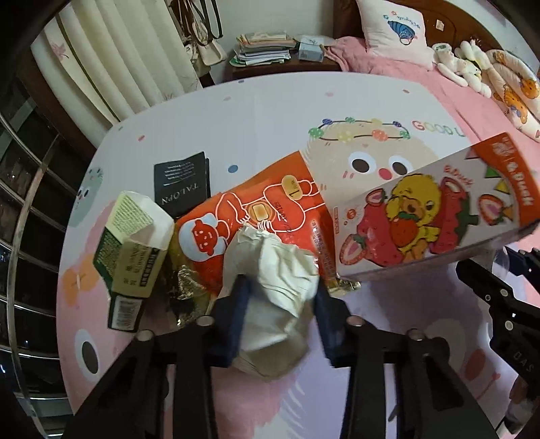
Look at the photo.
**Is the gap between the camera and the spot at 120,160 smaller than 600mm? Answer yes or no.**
Yes

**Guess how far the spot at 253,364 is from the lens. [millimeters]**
Approx. 102mm

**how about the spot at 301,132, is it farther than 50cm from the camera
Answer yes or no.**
No

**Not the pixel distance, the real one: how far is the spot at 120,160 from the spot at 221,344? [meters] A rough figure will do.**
Approx. 0.35m

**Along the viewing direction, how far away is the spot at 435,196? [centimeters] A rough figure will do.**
Approx. 10cm

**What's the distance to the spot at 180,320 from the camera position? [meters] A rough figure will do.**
Approx. 0.16m

